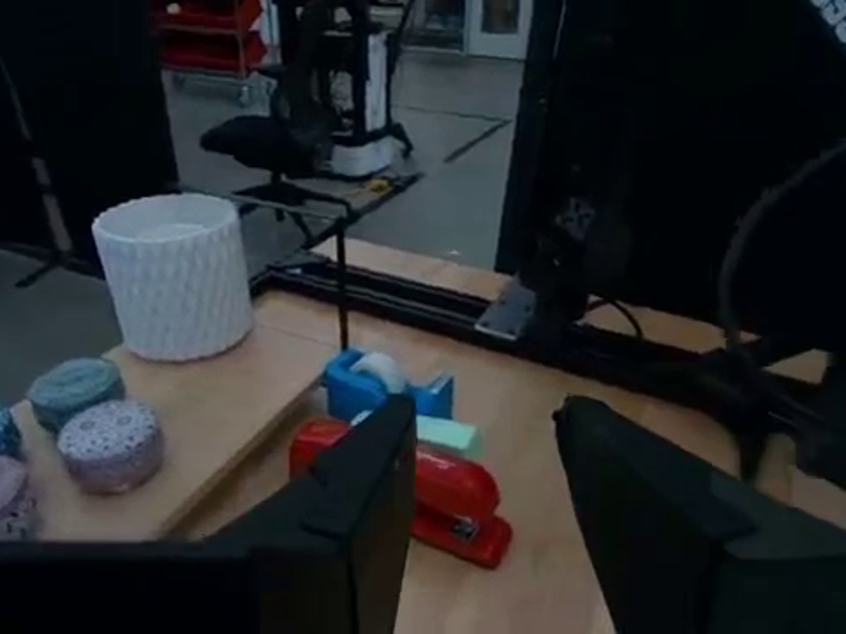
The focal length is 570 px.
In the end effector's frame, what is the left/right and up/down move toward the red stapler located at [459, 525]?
Right by 0.007 m, down by 0.221 m

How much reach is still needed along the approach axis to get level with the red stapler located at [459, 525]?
Roughly 0.238 m

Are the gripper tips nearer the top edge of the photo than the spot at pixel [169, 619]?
Yes

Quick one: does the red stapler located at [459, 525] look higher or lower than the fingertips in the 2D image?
Lower

